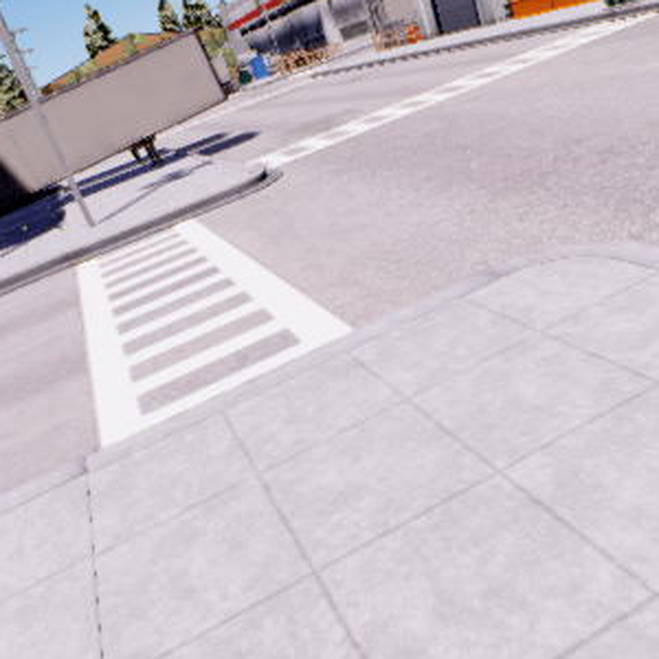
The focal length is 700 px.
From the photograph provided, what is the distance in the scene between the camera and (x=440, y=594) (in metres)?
3.54

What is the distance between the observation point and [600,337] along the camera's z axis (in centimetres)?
528

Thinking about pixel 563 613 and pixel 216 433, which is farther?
pixel 216 433

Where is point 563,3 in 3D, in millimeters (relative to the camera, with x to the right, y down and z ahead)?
(11385, -15875, 34139)

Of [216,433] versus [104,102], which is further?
[104,102]

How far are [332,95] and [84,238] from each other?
20924mm

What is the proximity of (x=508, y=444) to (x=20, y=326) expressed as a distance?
416 inches

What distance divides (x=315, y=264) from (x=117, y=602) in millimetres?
6581

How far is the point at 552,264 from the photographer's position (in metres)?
6.79

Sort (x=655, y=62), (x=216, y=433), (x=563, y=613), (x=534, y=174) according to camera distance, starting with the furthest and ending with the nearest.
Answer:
(x=655, y=62), (x=534, y=174), (x=216, y=433), (x=563, y=613)

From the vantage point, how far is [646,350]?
4.92 m

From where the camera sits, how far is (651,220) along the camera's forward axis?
7.68 m

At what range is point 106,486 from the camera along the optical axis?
18.6ft

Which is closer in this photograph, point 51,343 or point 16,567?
point 16,567

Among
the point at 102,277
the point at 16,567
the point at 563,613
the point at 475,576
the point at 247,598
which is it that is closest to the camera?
the point at 563,613

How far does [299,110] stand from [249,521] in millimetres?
31174

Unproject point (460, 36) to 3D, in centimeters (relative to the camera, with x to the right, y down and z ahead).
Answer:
(753, -1687, 4036)

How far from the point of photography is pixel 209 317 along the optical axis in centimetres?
961

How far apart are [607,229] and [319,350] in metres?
3.65

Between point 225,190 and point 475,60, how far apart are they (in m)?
15.8

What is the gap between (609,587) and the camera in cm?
324

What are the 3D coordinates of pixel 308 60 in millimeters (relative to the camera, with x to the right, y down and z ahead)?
(-2264, -29770, 77605)

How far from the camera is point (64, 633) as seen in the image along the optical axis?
4.18 m
